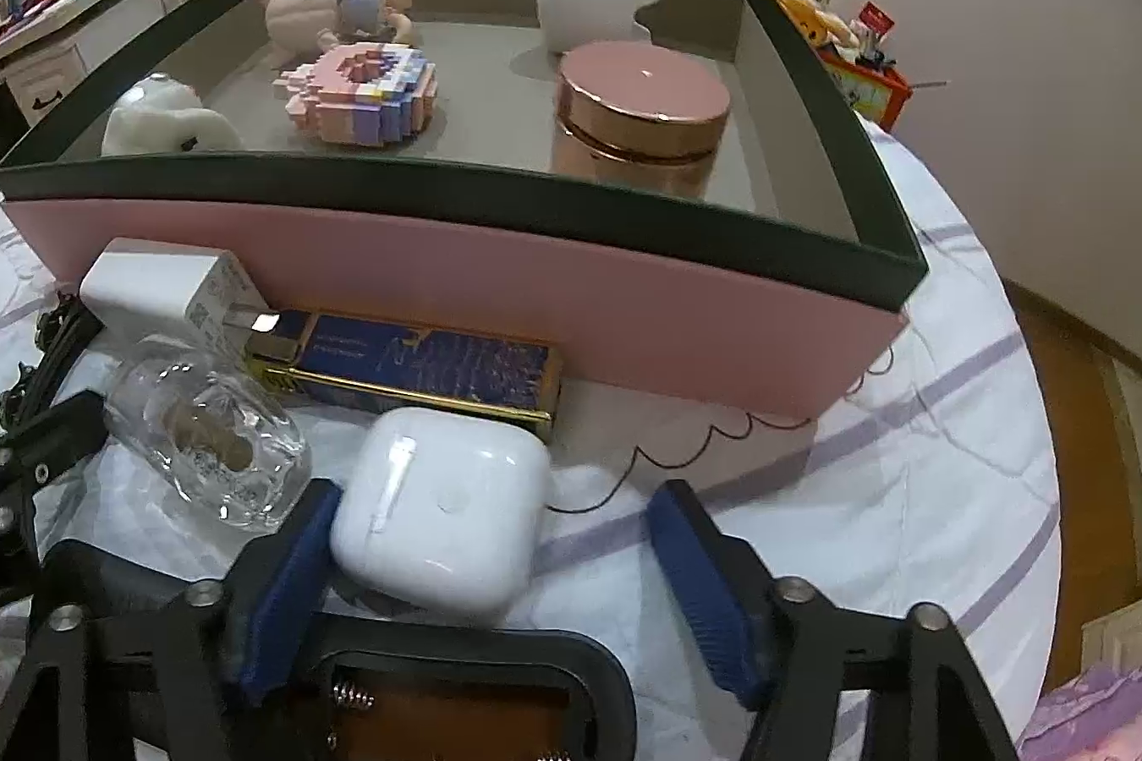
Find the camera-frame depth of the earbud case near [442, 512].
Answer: 0.096 metres.
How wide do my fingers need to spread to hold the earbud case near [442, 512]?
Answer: 0.041 metres.
